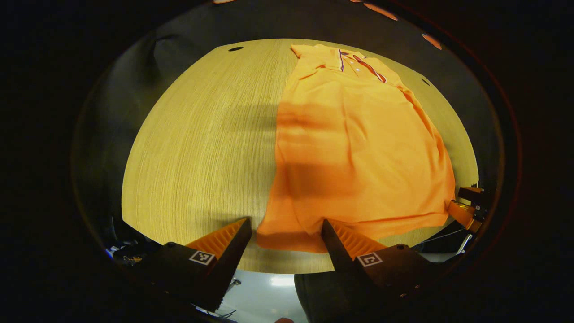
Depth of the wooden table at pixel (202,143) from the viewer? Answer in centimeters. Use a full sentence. By my estimate, the wooden table at pixel (202,143) is 17.4 cm from the camera.
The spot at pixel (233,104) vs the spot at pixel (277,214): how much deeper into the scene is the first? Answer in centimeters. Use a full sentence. Taking the spot at pixel (277,214) as the reference, the spot at pixel (233,104) is farther away by 4.9 cm.
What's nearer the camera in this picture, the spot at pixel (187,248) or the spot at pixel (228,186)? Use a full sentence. Out of the spot at pixel (187,248) and the spot at pixel (228,186), closest to the camera is the spot at pixel (187,248).
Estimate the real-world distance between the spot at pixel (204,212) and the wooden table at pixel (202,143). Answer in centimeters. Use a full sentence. The 3D distance between the spot at pixel (204,212) and the wooden table at pixel (202,143) comes to 10.5 cm.
